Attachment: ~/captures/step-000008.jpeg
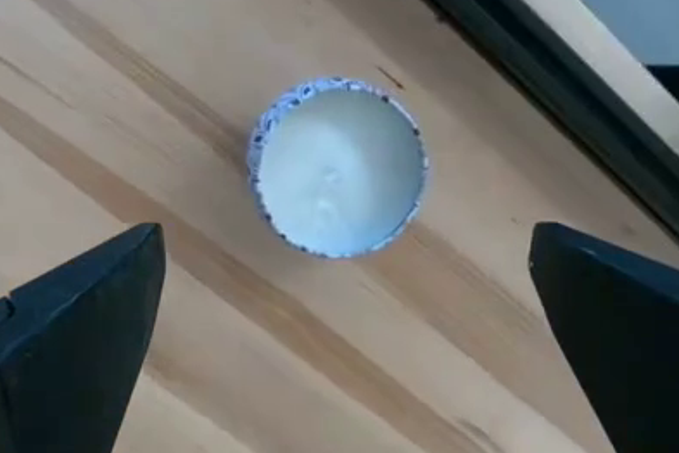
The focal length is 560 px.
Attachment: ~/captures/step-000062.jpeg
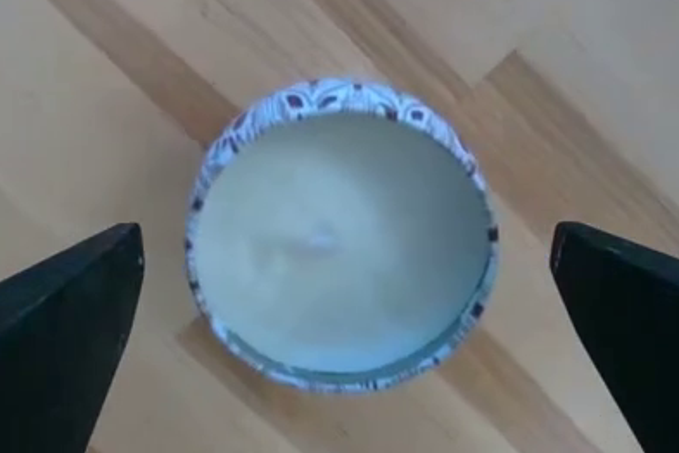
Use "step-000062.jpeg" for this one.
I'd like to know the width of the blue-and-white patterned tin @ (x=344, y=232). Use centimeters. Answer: Approximately 5.9 cm.
